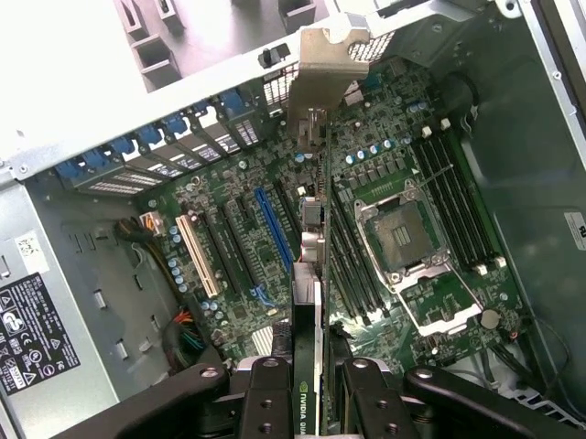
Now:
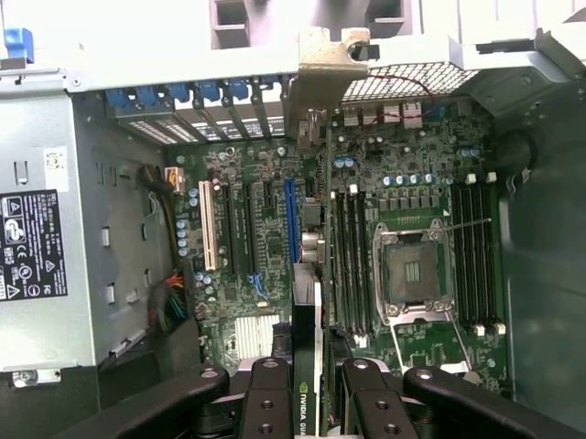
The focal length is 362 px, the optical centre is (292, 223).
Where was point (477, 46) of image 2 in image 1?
[379, 12]
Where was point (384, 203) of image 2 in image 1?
[353, 181]
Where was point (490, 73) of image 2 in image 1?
[404, 31]
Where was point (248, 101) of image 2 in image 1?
[189, 132]
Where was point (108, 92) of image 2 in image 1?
[58, 167]
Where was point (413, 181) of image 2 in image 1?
[374, 151]
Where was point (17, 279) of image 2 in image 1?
[30, 364]
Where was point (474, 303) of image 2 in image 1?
[469, 245]
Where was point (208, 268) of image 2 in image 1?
[210, 295]
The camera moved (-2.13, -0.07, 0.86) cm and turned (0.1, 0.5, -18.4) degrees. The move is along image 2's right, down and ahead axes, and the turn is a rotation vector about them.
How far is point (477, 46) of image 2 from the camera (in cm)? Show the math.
In image 1: (379, 12)
Lens distortion: small
Corrected for the turn = (379, 12) rotated by (-0.1, -0.5, 18.4) degrees = (437, 51)
Shift in x = 437 − 477 = -40 px
Pixels from centre = 437 − 292 = 145 px
Depth = (focal length × move right − pixels from centre × move ahead) / shift = (362 × (-2.13) − 145 × 0.86) / (-40) = (-771.06 − 124.7) / (-40) = -895.76 / (-40) = 22.4 cm
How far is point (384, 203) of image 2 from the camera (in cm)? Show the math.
In image 1: (353, 181)
Lens distortion: small
Corrected for the turn = (353, 181) rotated by (-0.1, -0.5, 18.4) degrees = (360, 203)
Shift in x = 360 − 384 = -24 px
Pixels from centre = 360 − 292 = 68 px
Depth = (focal length × move right − pixels from centre × move ahead) / shift = (362 × (-2.13) − 68 × 0.86) / (-24) = (-771.06 − 58.48) / (-24) = -829.54 / (-24) = 34.6 cm
